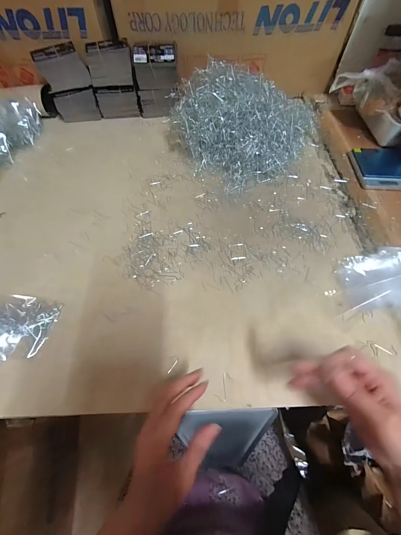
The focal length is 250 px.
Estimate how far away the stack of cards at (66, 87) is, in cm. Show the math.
Opposite edges: (51, 46), (85, 121)
True size ≈ 20.6 cm
Apparent size = sqrt((85 - 51)^2 + (121 - 46)^2) = 82 px
Distance from the camera = focal length * true size / apparent size = 250 * 20.6 / 82 = 62.8 cm
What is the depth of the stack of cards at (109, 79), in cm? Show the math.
Opposite edges: (106, 41), (118, 118)
True size ≈ 20.2 cm
Apparent size = sqrt((118 - 106)^2 + (118 - 41)^2) = 78 px
Distance from the camera = focal length * true size / apparent size = 250 * 20.2 / 78 = 64.7 cm
